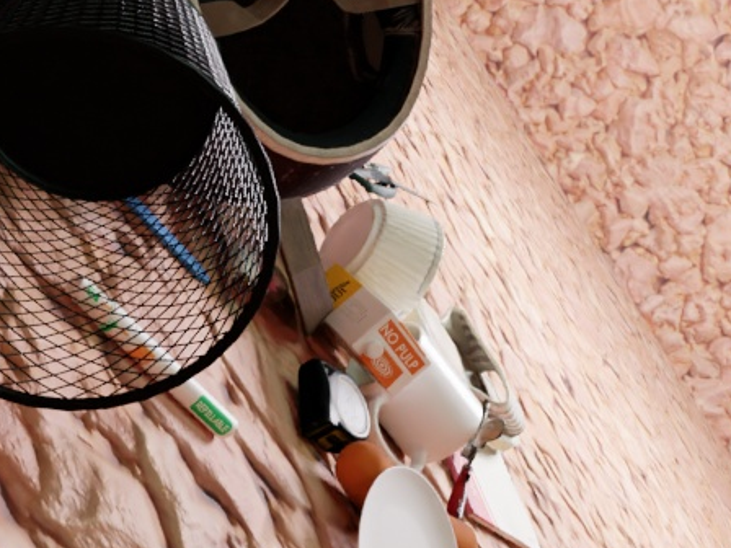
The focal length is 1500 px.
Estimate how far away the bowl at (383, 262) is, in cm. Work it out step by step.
Endpoints: (321, 254), (442, 254)
True span ≈ 10.2 cm
Span in pixels = 442 - 321 = 121 px
Distance from the camera = focal length * true span / span in pixels = 1500 * 10.2 / 121 = 126.4 cm
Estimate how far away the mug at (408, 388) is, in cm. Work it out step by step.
Endpoints: (385, 321), (452, 454)
True span ≈ 11.8 cm
Span in pixels = sqrt((452 - 385)^2 + (454 - 321)^2) = 149 px
Distance from the camera = focal length * true span / span in pixels = 1500 * 11.8 / 149 = 118.8 cm
